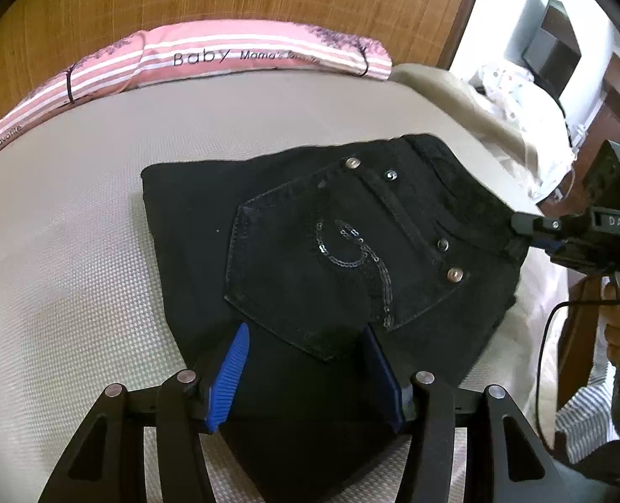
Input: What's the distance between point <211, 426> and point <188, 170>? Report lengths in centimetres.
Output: about 16.7 centimetres
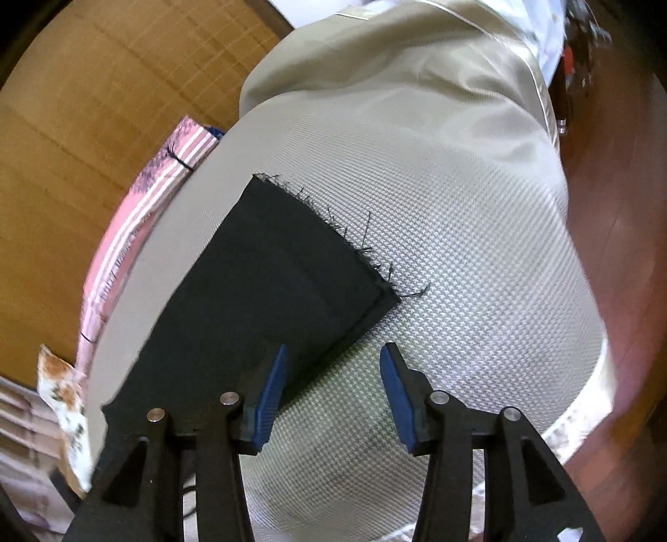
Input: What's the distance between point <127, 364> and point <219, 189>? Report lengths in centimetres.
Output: about 33.1 centimetres
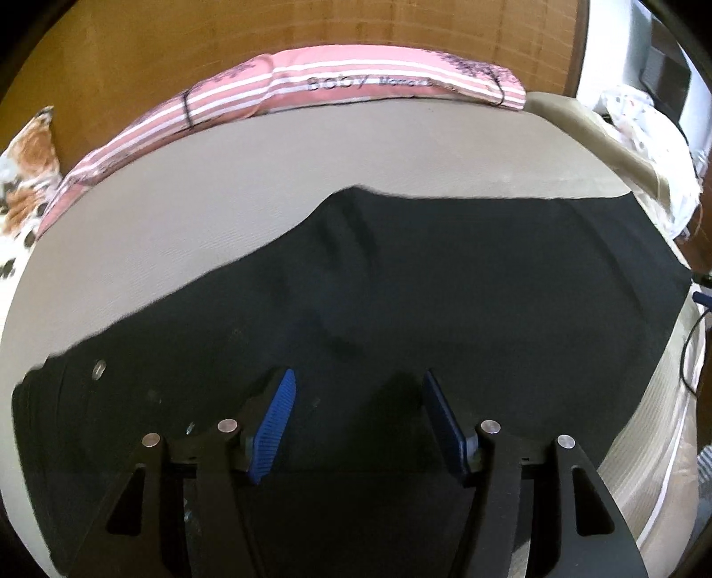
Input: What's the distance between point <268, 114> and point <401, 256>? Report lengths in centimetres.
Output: about 35.3 centimetres
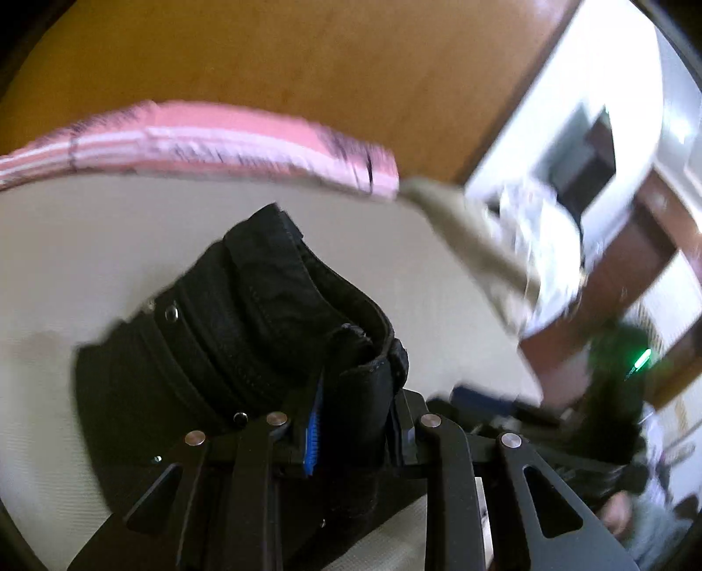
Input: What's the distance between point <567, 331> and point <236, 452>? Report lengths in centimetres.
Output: about 234.5 centimetres
